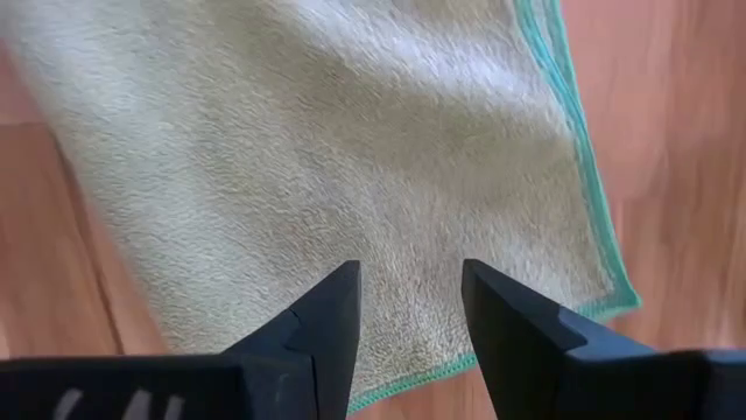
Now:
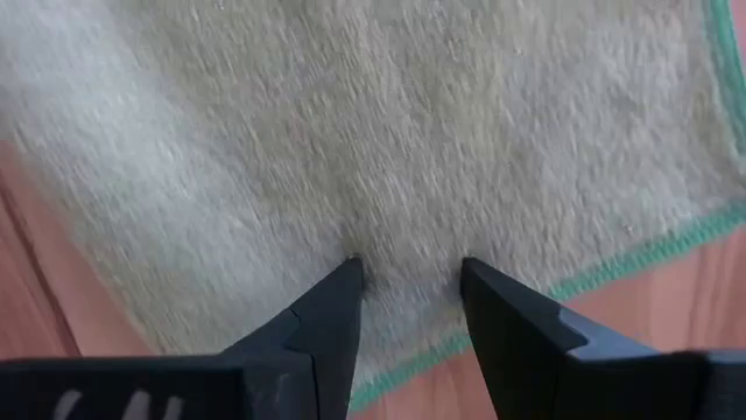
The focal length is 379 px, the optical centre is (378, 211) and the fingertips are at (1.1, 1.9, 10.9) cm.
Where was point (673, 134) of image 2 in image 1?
[561, 251]
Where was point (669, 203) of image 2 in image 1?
[561, 296]
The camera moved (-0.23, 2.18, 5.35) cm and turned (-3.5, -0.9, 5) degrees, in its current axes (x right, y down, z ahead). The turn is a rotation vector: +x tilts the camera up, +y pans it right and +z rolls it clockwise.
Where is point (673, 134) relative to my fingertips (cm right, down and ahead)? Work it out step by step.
Same point in image 1: (561, 251)
Lens distortion: small
With the camera's turn undone = (561, 251) rotated by (3.5, 0.9, -5) degrees = (570, 212)
Shift in x = 570 - 673 = -103 px
Pixels from centre = 570 - 378 = 192 px
Depth = (focal length · move right - pixels from centre · move ahead) / shift = (379 · (-0.23) - 192 · 5.35) / (-103) = (-87.17 - 1027.2) / (-103) = -1114.37 / (-103) = 10.8 cm
Right of the camera = (x - centre x) · depth / focal length = (673 - 378) · 10.8 / 379 = 8.4 cm
Down from the camera = (y - centre y) · depth / focal length = (134 - 211) · 10.8 / 379 = -2.2 cm
Offset = (right, down, depth) - fingertips = (8.4, -2.2, 10.8) - (1.1, 1.9, 10.9) = (7.3, -4.1, -0.1) cm
Between the fingers? no
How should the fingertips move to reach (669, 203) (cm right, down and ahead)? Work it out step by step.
Same point in image 1: (561, 296)
Lens distortion: small
With the camera's turn undone = (561, 296) rotated by (3.5, 0.9, -5) degrees = (572, 256)
Shift in x = 572 - 669 = -97 px
Pixels from centre = 572 - 378 = 194 px
Depth = (focal length · move right - pixels from centre · move ahead) / shift = (379 · (-0.23) - 194 · 5.35) / (-97) = (-87.17 - 1037.9) / (-97) = -1125.07 / (-97) = 11.6 cm
Right of the camera = (x - centre x) · depth / focal length = (669 - 378) · 11.6 / 379 = 8.9 cm
Down from the camera = (y - centre y) · depth / focal length = (203 - 211) · 11.6 / 379 = -0.2 cm
Offset = (right, down, depth) - fingertips = (8.9, -0.2, 11.6) - (1.1, 1.9, 10.9) = (7.8, -2.1, 0.7) cm
Between the fingers? no
